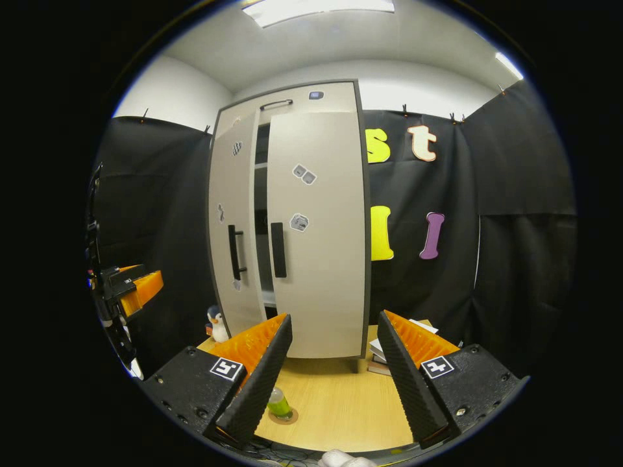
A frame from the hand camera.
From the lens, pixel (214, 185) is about 551 mm away.
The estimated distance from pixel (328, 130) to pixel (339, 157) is 103 mm.
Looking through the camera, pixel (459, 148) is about 838 mm away.
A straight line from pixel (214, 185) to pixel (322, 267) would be 442 mm long.
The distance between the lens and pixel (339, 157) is 469 mm.
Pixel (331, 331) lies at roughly 491 mm from the camera.
